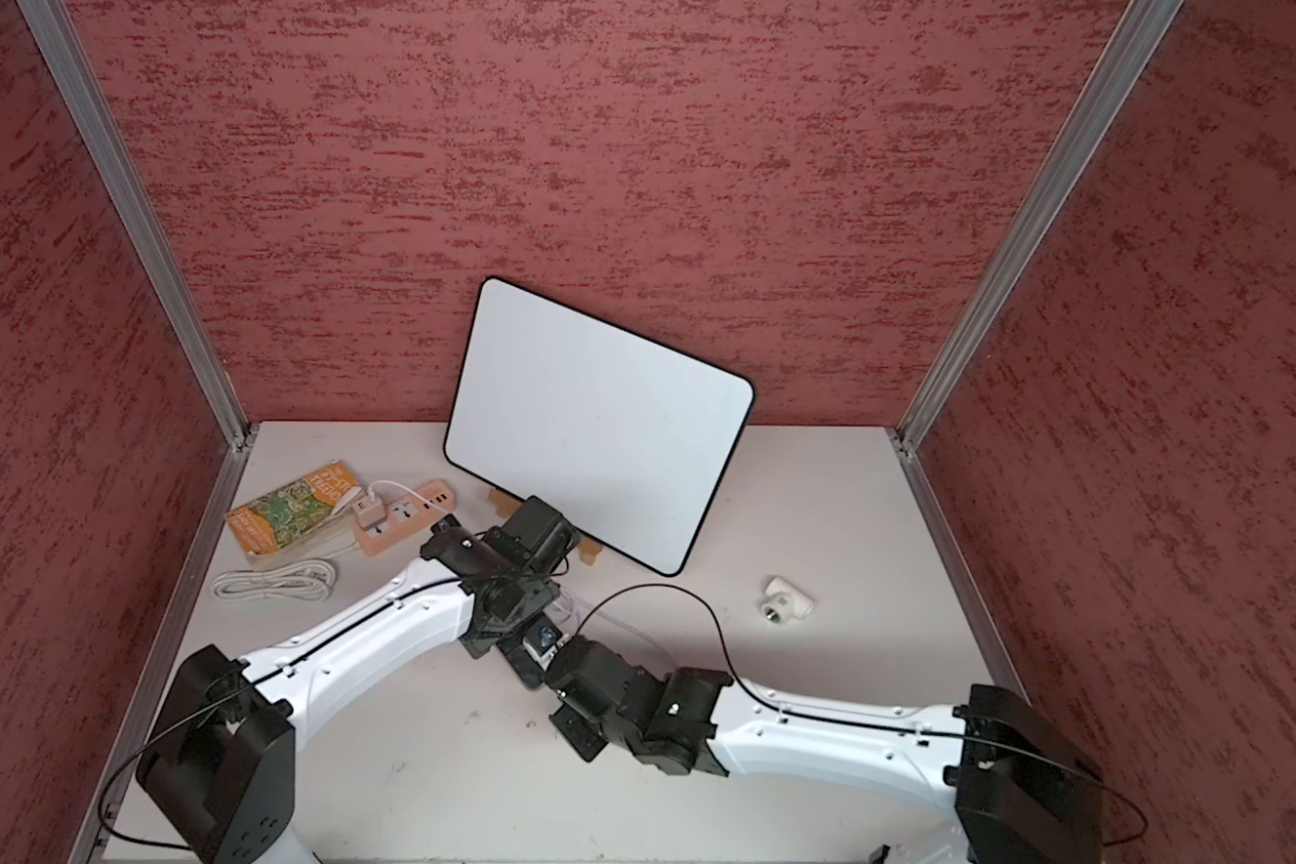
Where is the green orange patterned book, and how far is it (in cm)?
(313, 515), 107.6 cm
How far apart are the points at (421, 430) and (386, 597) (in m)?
0.730
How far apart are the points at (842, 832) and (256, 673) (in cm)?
71.6
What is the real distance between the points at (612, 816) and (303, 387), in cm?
82.8
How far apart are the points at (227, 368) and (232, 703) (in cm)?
83.6
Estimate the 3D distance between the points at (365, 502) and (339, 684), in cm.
57.0
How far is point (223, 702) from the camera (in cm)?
49.1
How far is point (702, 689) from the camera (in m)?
0.599
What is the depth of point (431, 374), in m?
1.178
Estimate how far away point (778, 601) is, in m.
0.979
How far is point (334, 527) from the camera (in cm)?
105.5
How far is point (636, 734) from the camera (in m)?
0.611
